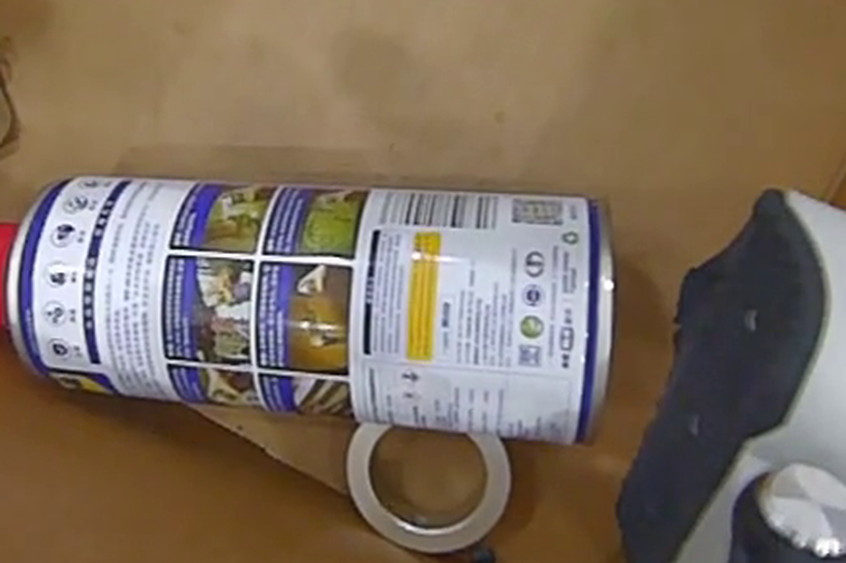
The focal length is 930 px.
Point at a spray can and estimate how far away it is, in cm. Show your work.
Pixel: (328, 300)
Opposite edges: (265, 409), (279, 185)
Apparent size = sqrt((279 - 265)^2 + (409 - 185)^2) = 224 px
True size ≈ 5.9 cm
Distance = focal length * true size / apparent size = 930 * 5.9 / 224 = 24.5 cm
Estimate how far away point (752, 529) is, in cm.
7.0
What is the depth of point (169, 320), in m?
0.241
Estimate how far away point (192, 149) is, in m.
0.304
